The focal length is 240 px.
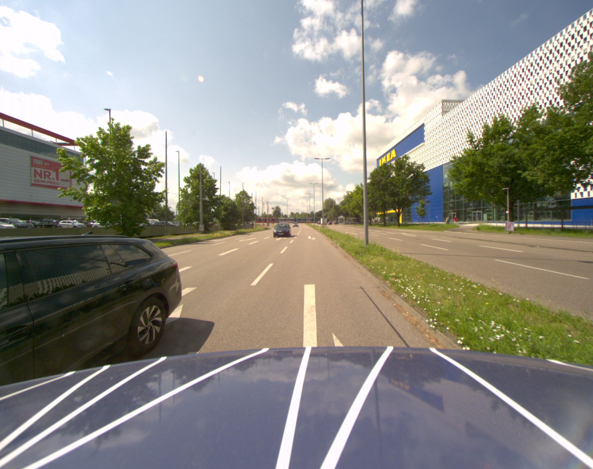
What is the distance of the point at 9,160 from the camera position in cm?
6381

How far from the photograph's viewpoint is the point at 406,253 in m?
11.3

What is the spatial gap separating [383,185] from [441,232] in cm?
2190

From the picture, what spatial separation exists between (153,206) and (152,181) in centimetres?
367

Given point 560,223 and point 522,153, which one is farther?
point 560,223

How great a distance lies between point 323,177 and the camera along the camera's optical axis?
4031cm

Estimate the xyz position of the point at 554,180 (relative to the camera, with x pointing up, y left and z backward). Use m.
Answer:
(5.32, -25.61, -22.49)

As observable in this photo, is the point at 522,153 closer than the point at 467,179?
Yes

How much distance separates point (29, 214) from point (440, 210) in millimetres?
110146

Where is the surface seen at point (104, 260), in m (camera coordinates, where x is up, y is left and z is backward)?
(-0.28, 2.15, -2.85)

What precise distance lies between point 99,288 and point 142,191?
68.4ft

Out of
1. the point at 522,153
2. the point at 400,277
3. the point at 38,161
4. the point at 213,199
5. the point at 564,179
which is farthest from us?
the point at 38,161

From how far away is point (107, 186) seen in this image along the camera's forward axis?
785 inches

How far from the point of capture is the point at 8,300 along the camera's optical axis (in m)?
1.84

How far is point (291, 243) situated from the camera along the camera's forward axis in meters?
18.2

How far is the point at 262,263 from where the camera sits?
9.85 m

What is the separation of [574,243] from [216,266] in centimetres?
2173

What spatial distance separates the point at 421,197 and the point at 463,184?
25.5 metres

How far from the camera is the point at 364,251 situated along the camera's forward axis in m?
9.68

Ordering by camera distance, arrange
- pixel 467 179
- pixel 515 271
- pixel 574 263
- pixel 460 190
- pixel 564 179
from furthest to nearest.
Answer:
pixel 460 190
pixel 467 179
pixel 564 179
pixel 574 263
pixel 515 271

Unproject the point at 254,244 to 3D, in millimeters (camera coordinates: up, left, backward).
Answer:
(-763, 3120, -18321)

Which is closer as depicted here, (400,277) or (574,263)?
(400,277)

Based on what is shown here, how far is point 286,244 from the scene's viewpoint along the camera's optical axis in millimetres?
17754
